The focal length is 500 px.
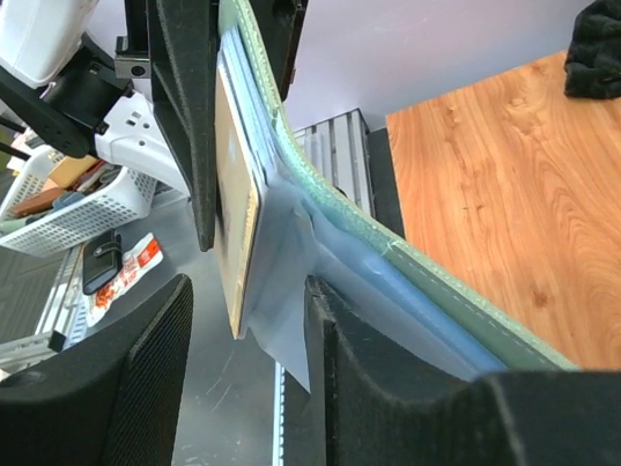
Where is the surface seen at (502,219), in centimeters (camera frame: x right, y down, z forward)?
(20.5, -1.5, 55.4)

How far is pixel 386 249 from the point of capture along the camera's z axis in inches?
4.55

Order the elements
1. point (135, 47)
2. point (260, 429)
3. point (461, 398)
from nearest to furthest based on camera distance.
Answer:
point (461, 398), point (135, 47), point (260, 429)

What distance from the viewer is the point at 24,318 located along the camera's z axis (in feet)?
7.49

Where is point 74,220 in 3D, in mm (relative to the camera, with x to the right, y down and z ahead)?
(-403, -21, 817)

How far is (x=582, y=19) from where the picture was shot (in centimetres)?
58.5

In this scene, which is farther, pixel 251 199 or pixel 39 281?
pixel 39 281

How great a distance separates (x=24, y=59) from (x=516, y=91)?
568 millimetres

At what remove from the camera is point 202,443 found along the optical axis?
0.54 meters

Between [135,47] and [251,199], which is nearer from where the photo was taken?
[251,199]

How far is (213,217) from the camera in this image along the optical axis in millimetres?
176

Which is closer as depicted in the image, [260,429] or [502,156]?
[260,429]

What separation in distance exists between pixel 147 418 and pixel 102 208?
2.569 ft

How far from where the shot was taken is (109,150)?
17.67 inches

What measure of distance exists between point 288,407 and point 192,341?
176mm

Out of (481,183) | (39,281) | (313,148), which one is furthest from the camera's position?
(39,281)

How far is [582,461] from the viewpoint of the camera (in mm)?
32

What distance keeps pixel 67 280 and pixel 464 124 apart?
2.266 feet

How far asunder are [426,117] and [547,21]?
0.19 meters

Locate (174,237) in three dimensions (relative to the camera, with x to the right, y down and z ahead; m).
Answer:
(-0.219, 0.007, 0.782)

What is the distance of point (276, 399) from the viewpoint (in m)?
0.54

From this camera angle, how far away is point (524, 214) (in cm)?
54.6

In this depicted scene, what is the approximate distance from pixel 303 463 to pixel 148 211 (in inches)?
20.95
